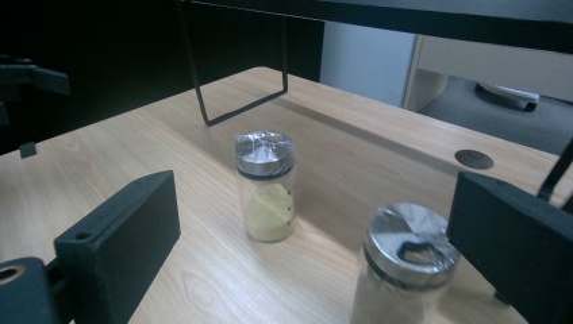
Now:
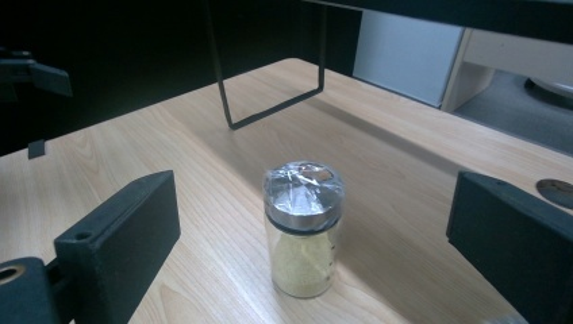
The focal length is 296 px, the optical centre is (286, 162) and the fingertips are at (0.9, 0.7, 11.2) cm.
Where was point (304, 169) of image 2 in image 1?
[264, 135]
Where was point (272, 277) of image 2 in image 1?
[245, 230]
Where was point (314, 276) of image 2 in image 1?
[277, 220]
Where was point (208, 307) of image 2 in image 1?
[194, 254]
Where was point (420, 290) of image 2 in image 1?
[363, 231]
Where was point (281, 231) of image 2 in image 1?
[248, 179]
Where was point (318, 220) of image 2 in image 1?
[274, 166]
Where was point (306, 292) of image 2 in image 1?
[272, 235]
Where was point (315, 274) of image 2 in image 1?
[278, 218]
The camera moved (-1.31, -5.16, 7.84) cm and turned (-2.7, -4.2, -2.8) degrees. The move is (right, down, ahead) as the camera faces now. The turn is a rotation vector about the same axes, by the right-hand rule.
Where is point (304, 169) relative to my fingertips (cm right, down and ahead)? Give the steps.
In image 1: (264, 135)
Lens distortion: small
Corrected for the turn = (264, 135) rotated by (2.7, 4.2, 2.8) degrees = (287, 120)
Disparity in y = 120 - 169 = -49 px
Pixels from centre = 120 - 162 = -42 px
Depth = (focal length · move down - pixels from centre · move ahead) / disparity = (296 · (-5.16) - (-42) · 7.84) / (-49) = (-1527.36 - (-329.28)) / (-49) = -1198.08 / (-49) = 24.5 cm
Right of the camera = (x - centre x) · depth / focal length = (304 - 286) · 24.5 / 296 = 1.5 cm
Down from the camera = (y - centre y) · depth / focal length = (169 - 162) · 24.5 / 296 = 0.6 cm
Offset = (right, down, depth) - fingertips = (1.5, 0.6, 24.5) - (0.9, 0.7, 11.2) = (0.6, -0.1, 13.3) cm
Would closing now pinch that exact spot? no
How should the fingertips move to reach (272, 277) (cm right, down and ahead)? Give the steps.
In image 1: (245, 230)
Lens distortion: small
Corrected for the turn = (245, 230) rotated by (2.7, 4.2, 2.8) degrees = (264, 213)
Disparity in y = 213 - 277 = -64 px
Pixels from centre = 213 - 162 = 51 px
Depth = (focal length · move down - pixels from centre · move ahead) / disparity = (296 · (-5.16) - 51 · 7.84) / (-64) = (-1527.36 - 399.84) / (-64) = -1927.2 / (-64) = 30.1 cm
Right of the camera = (x - centre x) · depth / focal length = (272 - 286) · 30.1 / 296 = -1.4 cm
Down from the camera = (y - centre y) · depth / focal length = (277 - 162) · 30.1 / 296 = 11.7 cm
Offset = (right, down, depth) - fingertips = (-1.4, 11.7, 30.1) - (0.9, 0.7, 11.2) = (-2.3, 11.0, 18.9) cm
Would closing now pinch that exact spot? no
